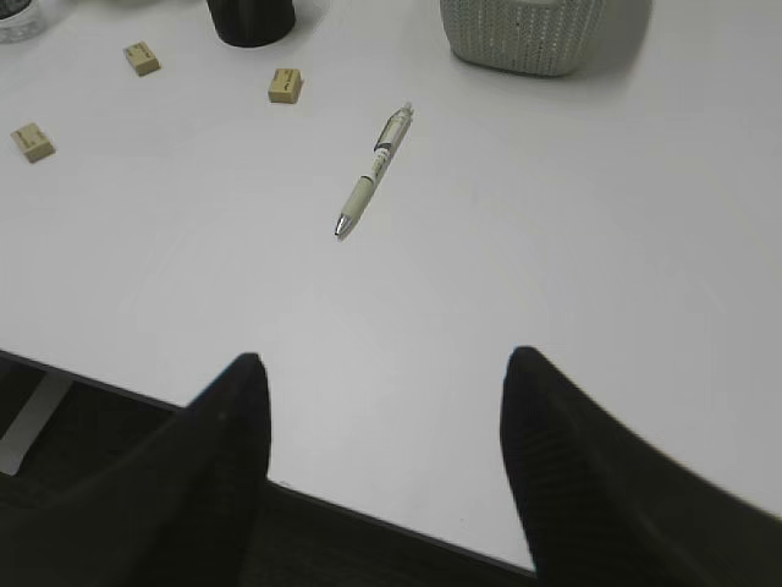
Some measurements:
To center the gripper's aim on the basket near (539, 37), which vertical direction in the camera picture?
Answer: Up
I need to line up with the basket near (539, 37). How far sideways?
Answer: Right 12.5 cm
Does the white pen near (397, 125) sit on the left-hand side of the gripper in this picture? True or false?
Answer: False
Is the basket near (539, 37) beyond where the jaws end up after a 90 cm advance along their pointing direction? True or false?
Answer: False
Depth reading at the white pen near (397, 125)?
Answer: 47.6 cm
